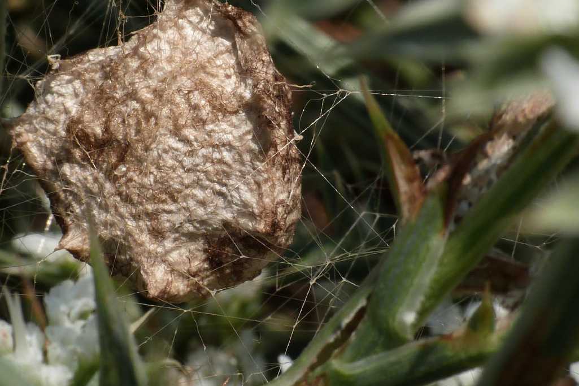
Please tell me the depth of the green stem at (x=501, y=209) as seen from the camera.
6.3cm
For this image, determine the depth of the white flower cluster at (x=56, y=337).
9.0cm
